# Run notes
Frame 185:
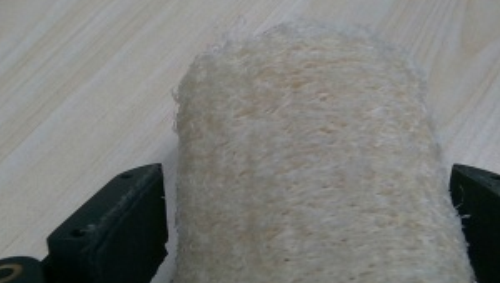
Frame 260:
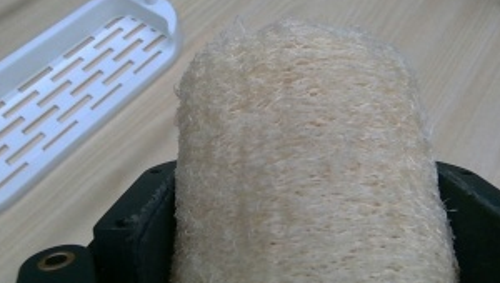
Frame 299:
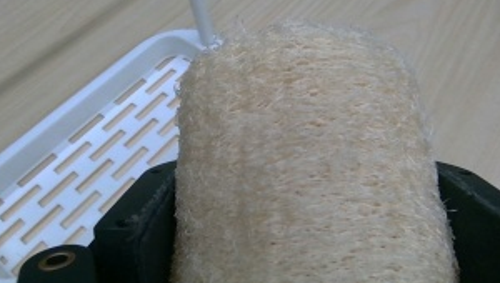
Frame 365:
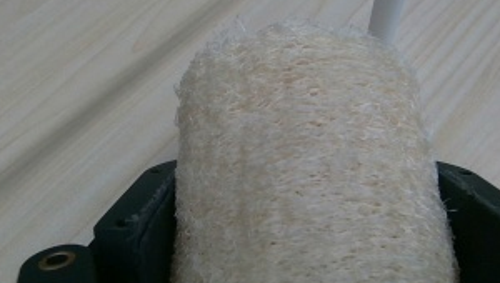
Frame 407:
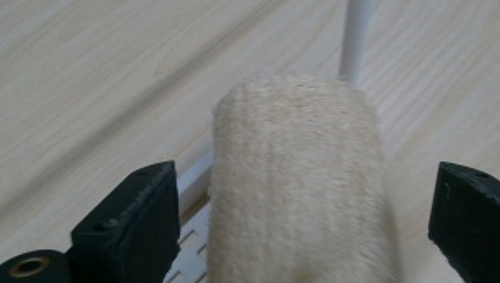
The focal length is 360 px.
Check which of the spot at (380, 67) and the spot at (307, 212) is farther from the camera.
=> the spot at (380, 67)
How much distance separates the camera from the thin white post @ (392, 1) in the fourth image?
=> 88mm
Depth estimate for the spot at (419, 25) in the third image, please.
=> 227mm
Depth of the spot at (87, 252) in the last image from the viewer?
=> 66mm
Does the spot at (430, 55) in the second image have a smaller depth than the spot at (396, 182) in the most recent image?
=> no
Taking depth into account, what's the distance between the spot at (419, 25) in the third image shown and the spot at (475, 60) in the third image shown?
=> 41mm
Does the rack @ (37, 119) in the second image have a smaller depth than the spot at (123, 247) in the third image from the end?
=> no
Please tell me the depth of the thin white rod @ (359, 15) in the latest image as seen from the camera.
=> 113mm
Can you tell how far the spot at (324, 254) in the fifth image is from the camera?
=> 94mm
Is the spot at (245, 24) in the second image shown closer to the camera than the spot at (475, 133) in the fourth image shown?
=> no
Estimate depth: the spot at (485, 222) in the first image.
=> 76mm
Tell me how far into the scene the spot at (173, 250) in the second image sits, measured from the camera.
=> 77mm
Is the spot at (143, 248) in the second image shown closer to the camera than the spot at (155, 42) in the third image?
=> yes
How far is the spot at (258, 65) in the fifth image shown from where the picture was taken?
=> 207mm
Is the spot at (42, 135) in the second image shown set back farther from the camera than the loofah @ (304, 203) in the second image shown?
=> yes
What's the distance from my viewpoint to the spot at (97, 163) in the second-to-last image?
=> 152mm
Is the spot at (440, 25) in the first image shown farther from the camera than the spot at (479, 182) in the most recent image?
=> yes
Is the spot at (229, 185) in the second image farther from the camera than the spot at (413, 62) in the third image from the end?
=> no
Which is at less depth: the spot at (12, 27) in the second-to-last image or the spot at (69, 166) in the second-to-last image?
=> the spot at (69, 166) in the second-to-last image
